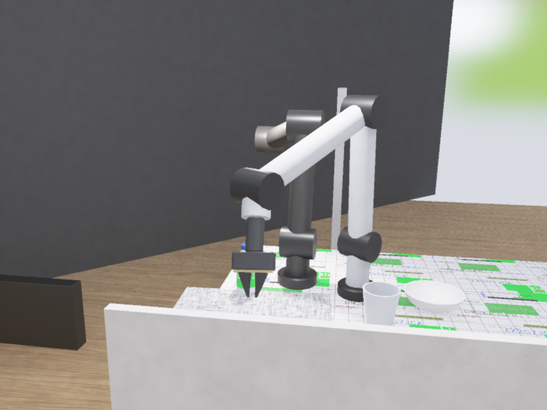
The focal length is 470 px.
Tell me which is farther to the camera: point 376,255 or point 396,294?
point 376,255

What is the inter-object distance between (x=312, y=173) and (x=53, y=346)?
1.69 metres

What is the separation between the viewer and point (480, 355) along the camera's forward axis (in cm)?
65.7

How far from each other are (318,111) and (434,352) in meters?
0.87

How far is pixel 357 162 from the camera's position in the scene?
1.25 m

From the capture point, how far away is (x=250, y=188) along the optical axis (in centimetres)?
104.8

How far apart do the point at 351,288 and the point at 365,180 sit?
315 mm

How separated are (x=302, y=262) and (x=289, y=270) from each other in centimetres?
5.0

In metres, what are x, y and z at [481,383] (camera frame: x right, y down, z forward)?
(0.296, 0.254, 0.666)

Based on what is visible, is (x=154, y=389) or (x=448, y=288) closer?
(x=154, y=389)

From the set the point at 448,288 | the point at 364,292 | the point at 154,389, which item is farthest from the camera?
the point at 448,288

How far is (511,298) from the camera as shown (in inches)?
53.69

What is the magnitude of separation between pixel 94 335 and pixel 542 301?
6.744 ft

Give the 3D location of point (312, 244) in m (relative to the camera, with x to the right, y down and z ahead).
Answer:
(0.115, 0.117, 1.376)

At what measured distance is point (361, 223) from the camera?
4.243ft

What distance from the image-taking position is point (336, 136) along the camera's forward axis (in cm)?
116.1

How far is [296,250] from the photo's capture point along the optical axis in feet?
4.56

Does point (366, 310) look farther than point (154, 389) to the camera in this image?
Yes

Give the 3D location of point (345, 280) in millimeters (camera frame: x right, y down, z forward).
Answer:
(214, 224, 1392)

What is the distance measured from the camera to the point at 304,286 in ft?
4.60

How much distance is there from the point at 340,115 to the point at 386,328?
0.65 m

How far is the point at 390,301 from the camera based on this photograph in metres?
1.12

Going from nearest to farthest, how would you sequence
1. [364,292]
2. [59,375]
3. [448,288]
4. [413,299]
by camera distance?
[364,292]
[413,299]
[448,288]
[59,375]
